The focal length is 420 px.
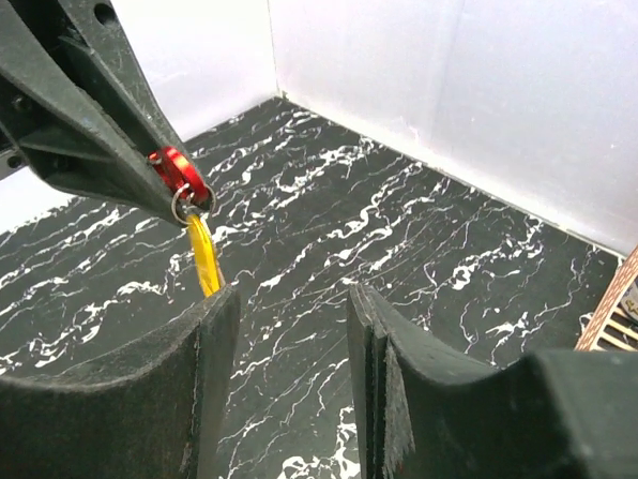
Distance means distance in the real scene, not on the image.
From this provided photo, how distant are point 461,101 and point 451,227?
0.206m

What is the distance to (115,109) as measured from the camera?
16.8 centimetres

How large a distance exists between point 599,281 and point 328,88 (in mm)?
582

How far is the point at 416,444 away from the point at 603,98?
616mm

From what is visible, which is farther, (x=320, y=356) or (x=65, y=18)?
(x=320, y=356)

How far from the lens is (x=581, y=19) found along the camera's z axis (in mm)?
508

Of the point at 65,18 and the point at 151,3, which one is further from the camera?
the point at 151,3

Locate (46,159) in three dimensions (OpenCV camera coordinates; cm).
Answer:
(-12.1, -3.6, 18.5)

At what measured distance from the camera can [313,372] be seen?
0.471m

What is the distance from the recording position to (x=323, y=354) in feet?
1.596

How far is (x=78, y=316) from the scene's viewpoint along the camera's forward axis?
53.1 centimetres

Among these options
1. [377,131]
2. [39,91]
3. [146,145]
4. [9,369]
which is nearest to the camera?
[39,91]

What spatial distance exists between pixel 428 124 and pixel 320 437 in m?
0.536

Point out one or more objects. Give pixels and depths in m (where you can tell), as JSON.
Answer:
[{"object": "keyring", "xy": [176, 171]}, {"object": "hanging key", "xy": [203, 262], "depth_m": 0.176}]

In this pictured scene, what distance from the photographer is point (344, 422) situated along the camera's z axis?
43.1cm

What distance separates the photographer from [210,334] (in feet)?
0.342

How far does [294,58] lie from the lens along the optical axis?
86.8cm

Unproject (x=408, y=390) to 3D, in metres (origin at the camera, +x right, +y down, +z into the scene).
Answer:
(0.015, 0.025, 0.069)
